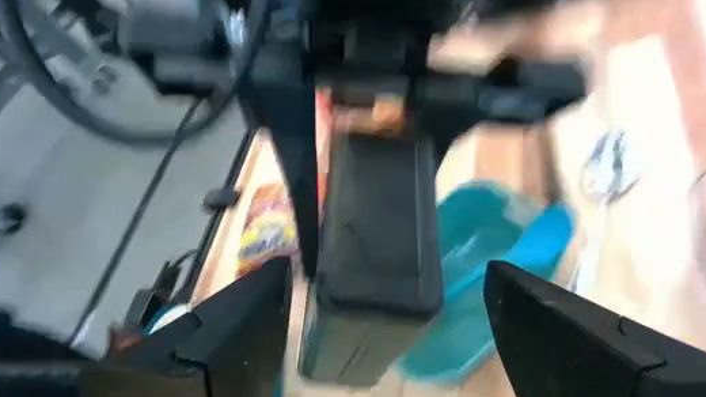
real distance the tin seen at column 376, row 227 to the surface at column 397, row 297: 2 cm
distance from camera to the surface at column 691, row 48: 42 cm
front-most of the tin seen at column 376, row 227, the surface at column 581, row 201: The tin seen at column 376, row 227
